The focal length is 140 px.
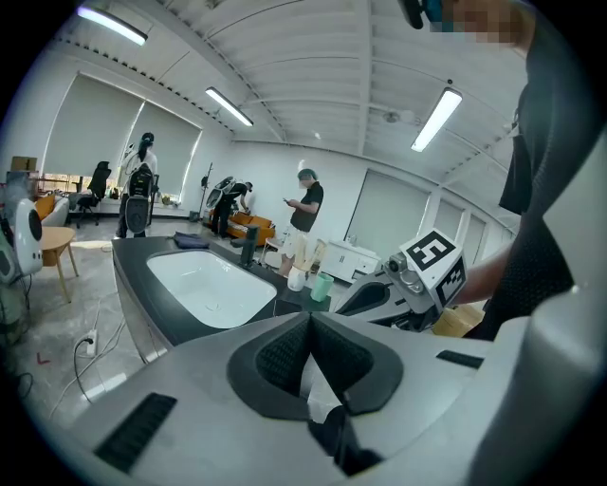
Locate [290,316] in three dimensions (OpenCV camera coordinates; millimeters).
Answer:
(-11, 54, 98)

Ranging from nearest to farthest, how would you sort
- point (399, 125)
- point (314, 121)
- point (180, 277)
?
point (180, 277) → point (399, 125) → point (314, 121)

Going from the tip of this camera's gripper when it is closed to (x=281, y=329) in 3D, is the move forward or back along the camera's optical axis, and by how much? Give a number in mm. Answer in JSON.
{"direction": "back", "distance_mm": 30}

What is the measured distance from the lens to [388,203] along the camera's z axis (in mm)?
2743

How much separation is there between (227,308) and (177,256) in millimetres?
287

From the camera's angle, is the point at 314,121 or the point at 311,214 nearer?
the point at 311,214

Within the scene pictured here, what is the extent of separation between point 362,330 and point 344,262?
281.6 cm

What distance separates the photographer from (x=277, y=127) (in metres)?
2.676

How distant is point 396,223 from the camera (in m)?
2.719

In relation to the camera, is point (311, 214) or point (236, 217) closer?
point (311, 214)

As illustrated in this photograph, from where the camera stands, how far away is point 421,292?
144 millimetres

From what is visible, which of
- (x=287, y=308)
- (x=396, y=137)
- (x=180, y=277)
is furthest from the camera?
(x=396, y=137)

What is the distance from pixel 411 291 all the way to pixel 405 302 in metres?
0.016

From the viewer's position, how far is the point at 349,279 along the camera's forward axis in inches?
108.74

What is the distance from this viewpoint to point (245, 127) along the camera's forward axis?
3074 mm

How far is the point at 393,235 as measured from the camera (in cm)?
275.4

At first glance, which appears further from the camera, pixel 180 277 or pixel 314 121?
pixel 314 121

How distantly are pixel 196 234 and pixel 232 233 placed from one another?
267.5 centimetres

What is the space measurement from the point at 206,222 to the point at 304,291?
4034 millimetres

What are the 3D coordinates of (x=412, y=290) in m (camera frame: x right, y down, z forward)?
(0.136, 0.061, 0.153)

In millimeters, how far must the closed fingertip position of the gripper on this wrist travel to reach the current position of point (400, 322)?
142

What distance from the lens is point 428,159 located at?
197.2cm

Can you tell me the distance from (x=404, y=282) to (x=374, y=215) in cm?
303.9

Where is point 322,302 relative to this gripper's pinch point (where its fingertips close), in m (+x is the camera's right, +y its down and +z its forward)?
(0.058, 0.168, 0.402)

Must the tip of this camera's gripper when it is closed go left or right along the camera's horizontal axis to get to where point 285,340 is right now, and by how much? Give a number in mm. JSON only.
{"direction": "left", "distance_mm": 20}

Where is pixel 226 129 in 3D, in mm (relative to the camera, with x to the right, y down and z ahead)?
(-2300, -3309, 3201)

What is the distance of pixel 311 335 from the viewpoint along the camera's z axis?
99 mm
